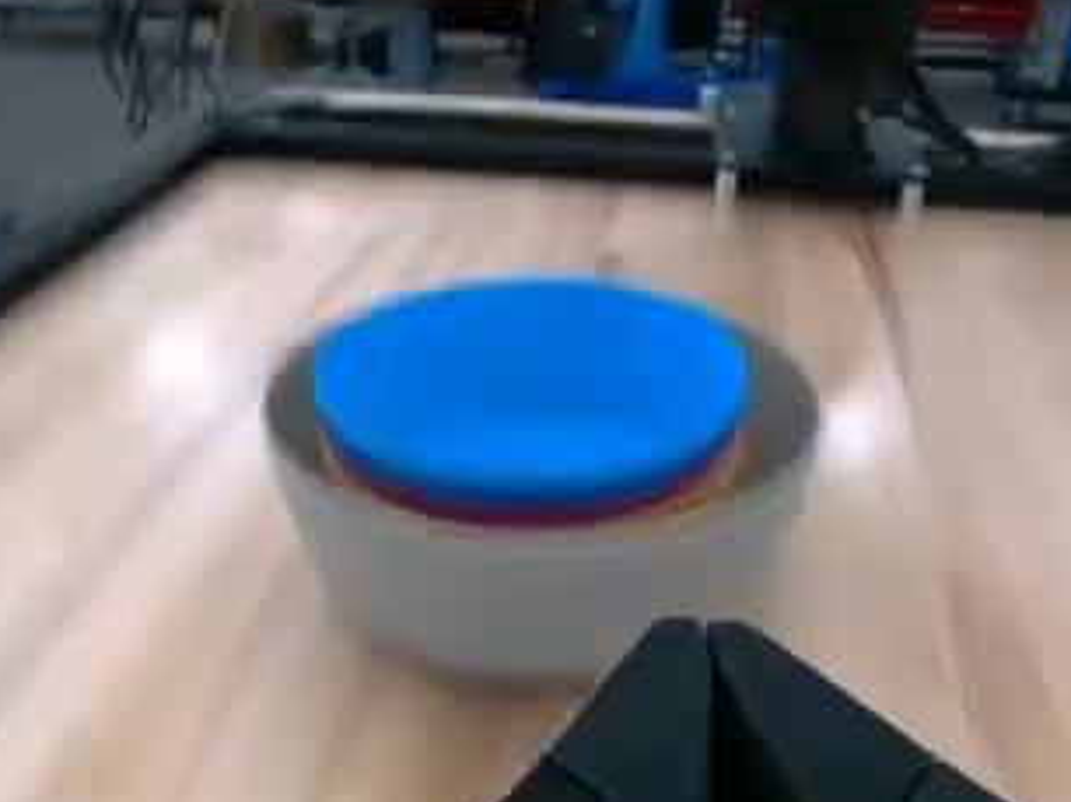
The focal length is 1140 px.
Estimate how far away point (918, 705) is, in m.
0.301
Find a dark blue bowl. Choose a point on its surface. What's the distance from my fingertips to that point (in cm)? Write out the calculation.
Where the fingertips would meet: at (709, 679), depth ≈ 11.0 cm
Dark blue bowl: at (537, 397), depth ≈ 35.2 cm
Forward = object depth - fingertip depth = 35.2 - 11.0 = 24.2 cm
Right of the fingertips ≈ -3.1 cm
Down from the fingertips ≈ -4.5 cm
Distance = √(forward² + right² + down²) = √(24.2² + (-3.1)² + (-4.5)²) = 24.8 cm
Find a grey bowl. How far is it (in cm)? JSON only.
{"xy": [512, 607], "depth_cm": 27.8}
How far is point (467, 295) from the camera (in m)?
0.356
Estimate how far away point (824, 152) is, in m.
0.666
